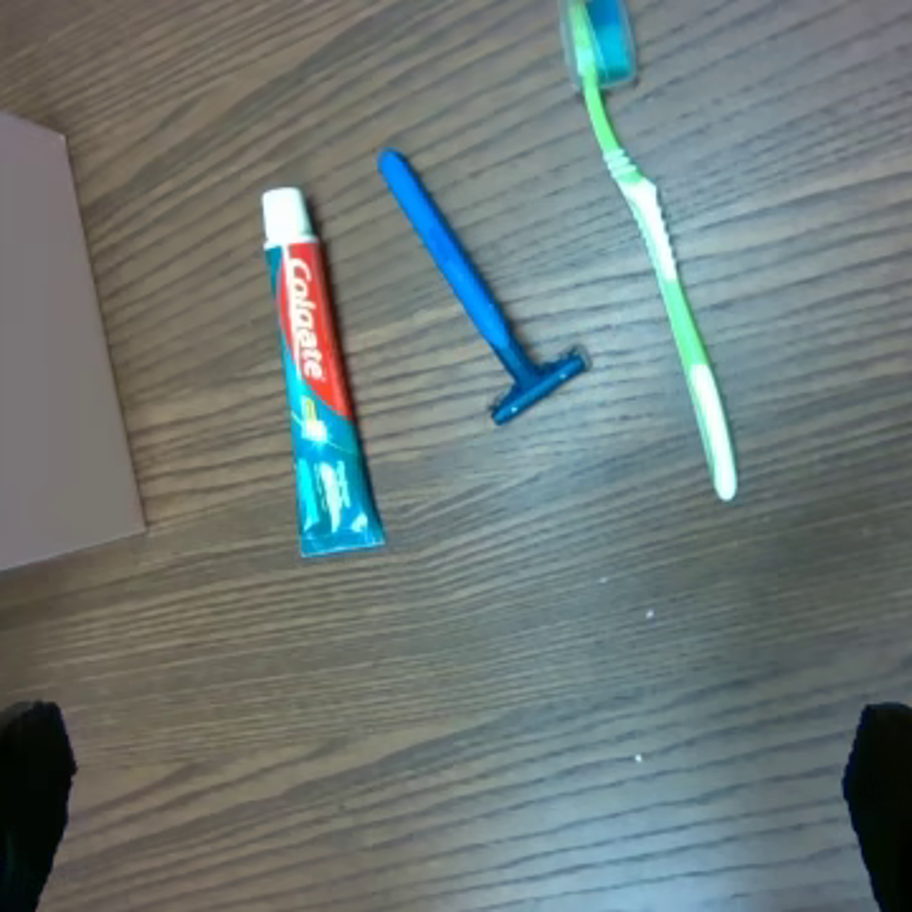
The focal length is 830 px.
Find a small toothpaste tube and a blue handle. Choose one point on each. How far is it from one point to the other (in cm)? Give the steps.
Small toothpaste tube: at (338, 518), depth ~ 33.2 cm
Blue handle: at (406, 188), depth ~ 31.6 cm
Gap across the image ~ 13.1 cm
Depth gap = 33.2 - 31.6 = 1.6 cm
Total distance = sqrt(gap across the image**2 + depth gap**2) = sqrt(13.1**2 + 1.6**2) = 13.2 cm
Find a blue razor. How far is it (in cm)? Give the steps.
Position in the image: (540, 381)
Edge pixels: (384, 150), (544, 396)
Size in the image = sqrt((544 - 384)**2 + (396 - 150)**2) = 293 px
True size ~ 11.4 cm
Distance from the camera = focal length * true size / size in the image = 830 * 11.4 / 293 = 32.3 cm
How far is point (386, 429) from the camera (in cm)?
33.8
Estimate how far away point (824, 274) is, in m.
0.285
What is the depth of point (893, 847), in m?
0.086
